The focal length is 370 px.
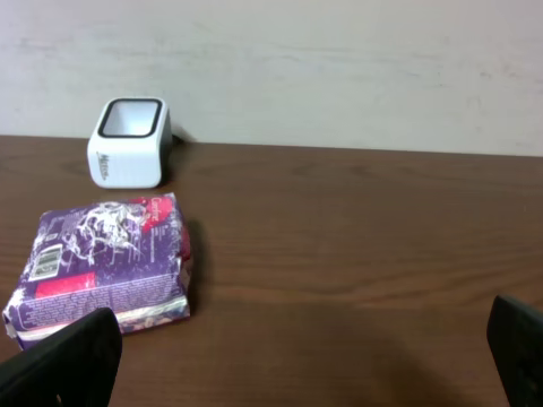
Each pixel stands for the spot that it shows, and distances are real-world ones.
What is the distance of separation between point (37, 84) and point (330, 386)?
620 mm

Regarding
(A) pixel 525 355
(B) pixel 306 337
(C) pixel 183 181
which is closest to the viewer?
(A) pixel 525 355

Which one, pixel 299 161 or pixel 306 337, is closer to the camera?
pixel 306 337

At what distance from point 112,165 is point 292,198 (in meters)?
0.23

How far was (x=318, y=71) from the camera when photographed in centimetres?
55.1

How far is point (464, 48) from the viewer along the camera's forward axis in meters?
0.52

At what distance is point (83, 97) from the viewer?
60.3cm

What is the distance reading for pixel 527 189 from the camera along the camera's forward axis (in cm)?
49.1

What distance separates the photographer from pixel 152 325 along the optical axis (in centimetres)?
28.6

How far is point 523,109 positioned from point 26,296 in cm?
67.0

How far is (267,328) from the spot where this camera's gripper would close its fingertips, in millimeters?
212

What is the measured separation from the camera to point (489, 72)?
0.53m

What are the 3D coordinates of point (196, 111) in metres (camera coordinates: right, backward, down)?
(-0.120, -0.598, -0.148)

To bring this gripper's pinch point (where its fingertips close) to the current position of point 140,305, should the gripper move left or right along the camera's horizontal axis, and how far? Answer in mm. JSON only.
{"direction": "left", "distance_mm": 99}

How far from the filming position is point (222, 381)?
0.847 ft

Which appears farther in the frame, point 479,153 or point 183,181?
point 479,153

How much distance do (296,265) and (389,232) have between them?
12.0 cm

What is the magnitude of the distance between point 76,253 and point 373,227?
11.56 inches

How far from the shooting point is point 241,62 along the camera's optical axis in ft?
1.82

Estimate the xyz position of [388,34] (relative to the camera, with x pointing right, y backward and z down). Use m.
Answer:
(0.169, -0.516, -0.244)

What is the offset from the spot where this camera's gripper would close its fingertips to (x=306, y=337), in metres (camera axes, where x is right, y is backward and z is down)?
(0.021, -0.193, 0.071)

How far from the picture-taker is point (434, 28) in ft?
1.66

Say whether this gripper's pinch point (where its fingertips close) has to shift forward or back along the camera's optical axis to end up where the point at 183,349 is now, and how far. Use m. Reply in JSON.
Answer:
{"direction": "forward", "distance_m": 0.186}

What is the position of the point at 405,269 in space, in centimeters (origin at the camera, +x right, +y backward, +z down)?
(13.2, -35.3, 6.5)

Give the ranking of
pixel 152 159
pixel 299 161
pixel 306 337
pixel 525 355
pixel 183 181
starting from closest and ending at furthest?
pixel 525 355, pixel 306 337, pixel 152 159, pixel 183 181, pixel 299 161

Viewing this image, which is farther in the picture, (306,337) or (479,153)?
(479,153)

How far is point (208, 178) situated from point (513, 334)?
464 mm
